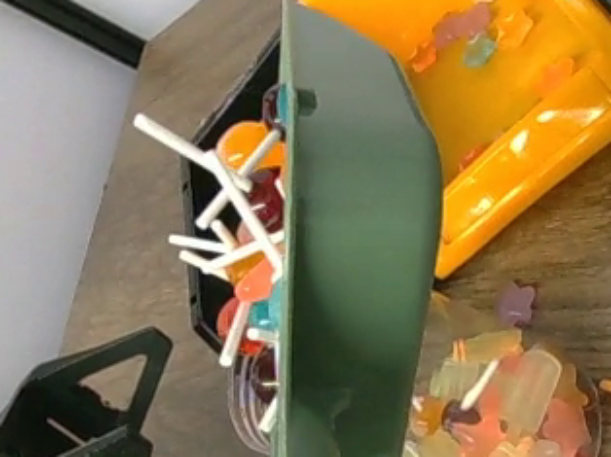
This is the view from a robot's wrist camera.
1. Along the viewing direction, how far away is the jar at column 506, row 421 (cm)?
25.7 centimeters
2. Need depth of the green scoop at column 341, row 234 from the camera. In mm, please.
108 millimeters
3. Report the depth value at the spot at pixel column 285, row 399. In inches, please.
4.2 inches
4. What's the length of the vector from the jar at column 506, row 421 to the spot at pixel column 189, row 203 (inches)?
10.2 inches
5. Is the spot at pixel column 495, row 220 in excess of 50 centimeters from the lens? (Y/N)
N
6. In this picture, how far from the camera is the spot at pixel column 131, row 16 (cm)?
92.8 centimeters
